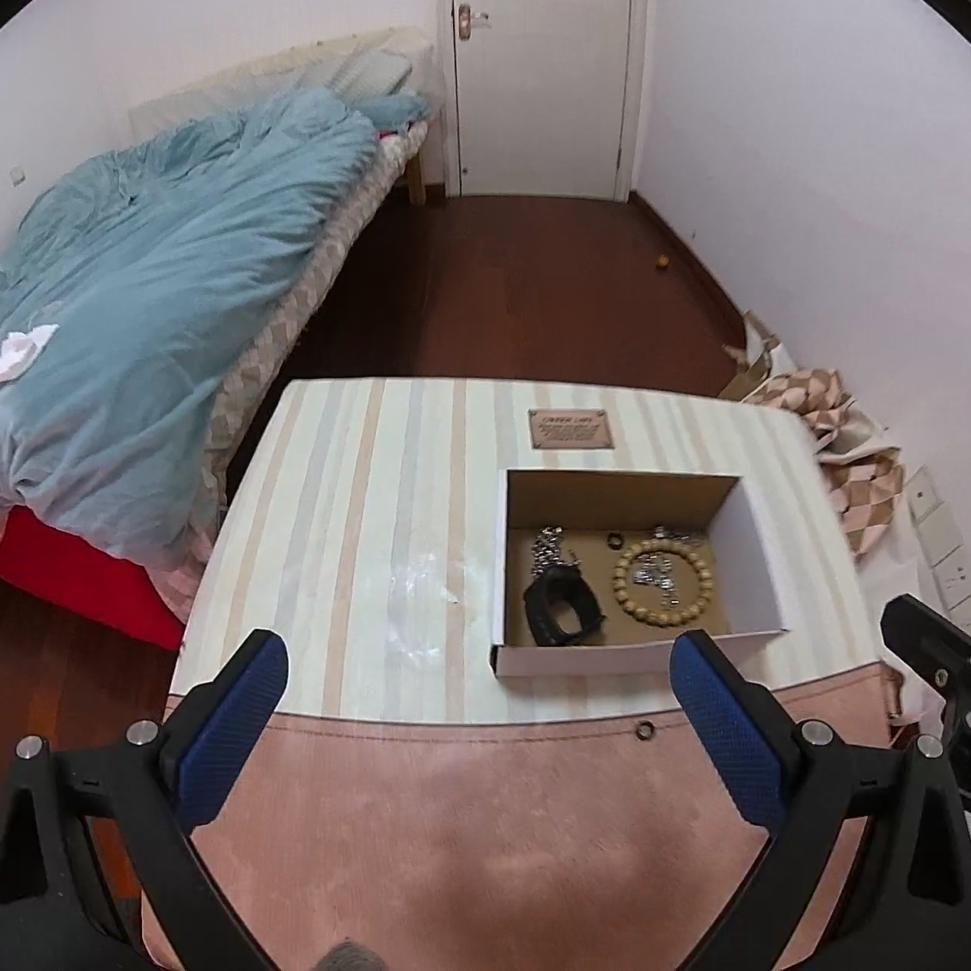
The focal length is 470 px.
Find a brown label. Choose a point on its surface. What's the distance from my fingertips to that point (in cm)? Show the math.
Where the fingertips would meet: at (475, 618), depth ≈ 13.1 cm
Brown label: at (569, 429), depth ≈ 41.7 cm
Forward = object depth - fingertip depth = 41.7 - 13.1 = 28.6 cm
Right of the fingertips ≈ 8.5 cm
Down from the fingertips ≈ -9.5 cm
Straight-line distance = √(forward² + right² + down²) = √(28.6² + 8.5² + (-9.5)²) = 31.3 cm
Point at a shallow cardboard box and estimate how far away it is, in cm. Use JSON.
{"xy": [749, 559], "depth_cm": 28.0}
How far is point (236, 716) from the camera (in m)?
0.078
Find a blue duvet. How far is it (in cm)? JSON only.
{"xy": [130, 284], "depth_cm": 35.6}
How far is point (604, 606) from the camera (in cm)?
31.6
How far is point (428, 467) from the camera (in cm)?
39.5
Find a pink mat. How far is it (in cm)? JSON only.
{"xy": [474, 819], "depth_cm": 23.5}
